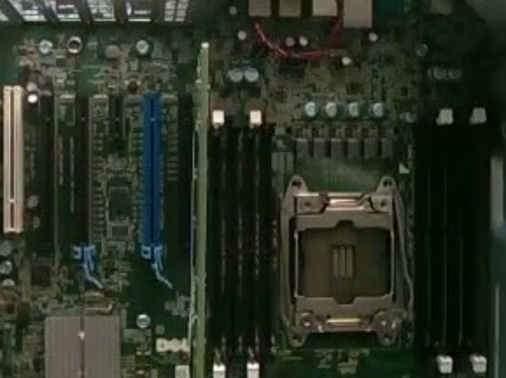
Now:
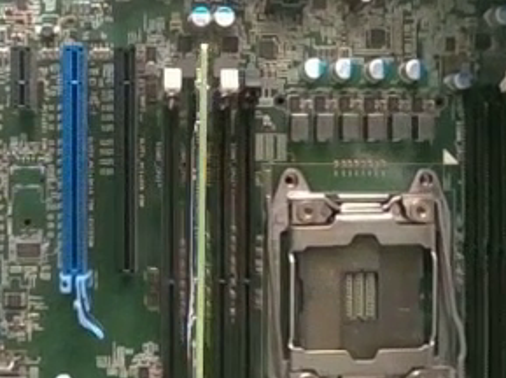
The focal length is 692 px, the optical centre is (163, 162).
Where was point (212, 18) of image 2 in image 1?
[243, 75]
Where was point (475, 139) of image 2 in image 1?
[421, 156]
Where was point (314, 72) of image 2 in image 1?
[311, 111]
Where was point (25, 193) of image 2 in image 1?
[117, 192]
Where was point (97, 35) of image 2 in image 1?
[165, 87]
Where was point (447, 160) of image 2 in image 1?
[402, 170]
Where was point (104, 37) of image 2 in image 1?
[170, 88]
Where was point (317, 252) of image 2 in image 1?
[313, 232]
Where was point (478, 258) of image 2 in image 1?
[423, 236]
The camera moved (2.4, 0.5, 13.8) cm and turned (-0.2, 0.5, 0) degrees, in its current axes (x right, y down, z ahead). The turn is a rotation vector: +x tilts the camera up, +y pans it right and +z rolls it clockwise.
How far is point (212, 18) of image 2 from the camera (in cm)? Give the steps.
In image 1: (243, 75)
Lens distortion: small
With the camera's turn undone = (243, 75) rotated by (0.2, -0.5, 0) degrees = (237, 73)
Parallax in y = 73 - 18 = 55 px
Pixels from centre = 73 - 162 = -89 px
Depth = (focal length × move down - pixels from centre × move ahead) / parallax = (692 × 0.5 - (-89) × 13.8) / 55 = (346 - (-1228.2)) / 55 = 1574.2 / 55 = 28.6 cm
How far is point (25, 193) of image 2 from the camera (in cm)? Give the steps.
In image 1: (117, 192)
Lens distortion: small
With the camera's turn undone = (117, 192) rotated by (0.2, -0.5, 0) degrees = (111, 190)
Parallax in x = 111 - 25 = 86 px
Pixels from centre = 111 - 163 = -52 px
Depth = (focal length × move right - pixels from centre × move ahead) / parallax = (692 × 2.4 - (-52) × 13.8) / 86 = (1660.8 - (-717.6)) / 86 = 2378.4 / 86 = 27.7 cm
